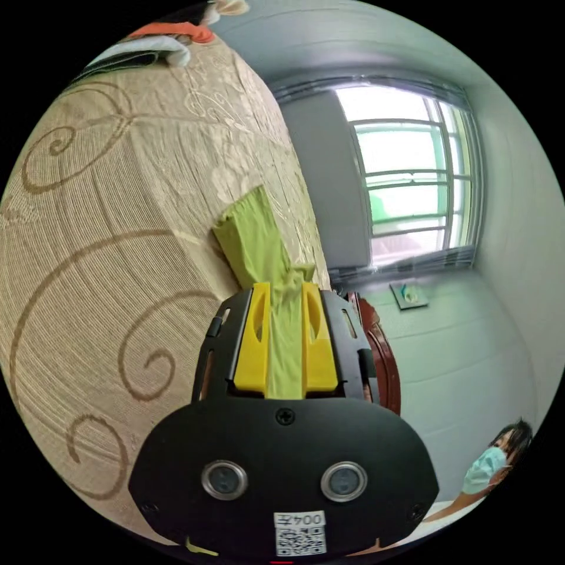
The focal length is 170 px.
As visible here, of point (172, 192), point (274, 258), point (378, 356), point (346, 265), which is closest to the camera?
point (172, 192)

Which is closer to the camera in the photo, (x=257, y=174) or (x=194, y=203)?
(x=194, y=203)

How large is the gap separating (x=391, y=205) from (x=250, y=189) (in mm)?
3133

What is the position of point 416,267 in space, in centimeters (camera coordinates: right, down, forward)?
(274.6, -41.1, 282.2)

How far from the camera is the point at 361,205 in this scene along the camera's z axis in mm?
2469

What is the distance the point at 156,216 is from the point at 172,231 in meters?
0.035

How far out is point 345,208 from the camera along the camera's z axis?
100.66 inches

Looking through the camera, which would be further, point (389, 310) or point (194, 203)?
point (389, 310)

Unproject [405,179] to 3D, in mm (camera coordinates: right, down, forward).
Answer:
(2126, -1909, 2103)

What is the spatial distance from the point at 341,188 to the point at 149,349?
9.765 ft

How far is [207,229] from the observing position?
0.957ft

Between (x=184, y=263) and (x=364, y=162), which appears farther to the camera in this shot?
(x=364, y=162)

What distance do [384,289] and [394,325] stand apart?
94.4 cm

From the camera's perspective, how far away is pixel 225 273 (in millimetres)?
331

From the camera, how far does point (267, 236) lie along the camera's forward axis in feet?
1.629

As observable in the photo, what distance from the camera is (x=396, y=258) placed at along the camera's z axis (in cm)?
300.0

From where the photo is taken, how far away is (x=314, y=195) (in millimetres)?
2497

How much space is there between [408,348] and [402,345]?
4.22 inches

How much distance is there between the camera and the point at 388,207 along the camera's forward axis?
2.525m

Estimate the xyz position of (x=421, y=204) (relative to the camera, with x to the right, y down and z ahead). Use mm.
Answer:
(2617, -1596, 2308)

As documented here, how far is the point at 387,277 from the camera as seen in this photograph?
3.131 metres

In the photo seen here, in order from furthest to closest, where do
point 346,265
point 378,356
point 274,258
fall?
point 346,265
point 378,356
point 274,258

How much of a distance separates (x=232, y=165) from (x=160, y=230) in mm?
319
